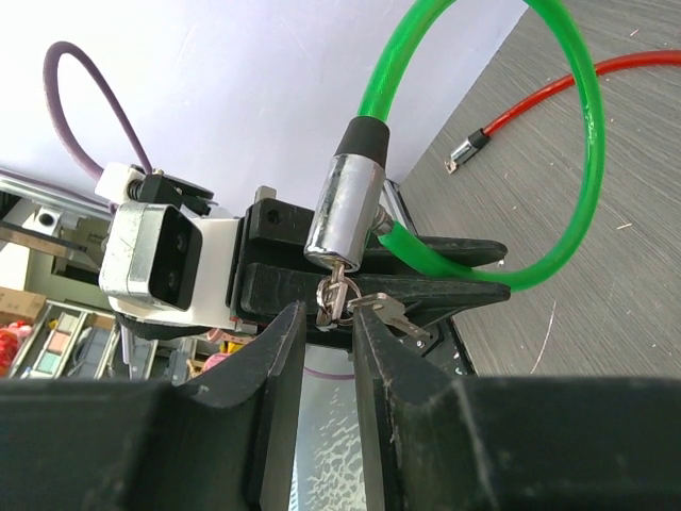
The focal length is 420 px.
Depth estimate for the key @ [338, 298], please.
144 mm.
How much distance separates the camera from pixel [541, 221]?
478 mm.
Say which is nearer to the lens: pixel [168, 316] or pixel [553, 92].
Pixel [168, 316].
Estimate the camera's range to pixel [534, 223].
487 mm.
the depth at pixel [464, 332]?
534 mm.
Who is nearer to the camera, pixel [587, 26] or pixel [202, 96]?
Pixel [587, 26].
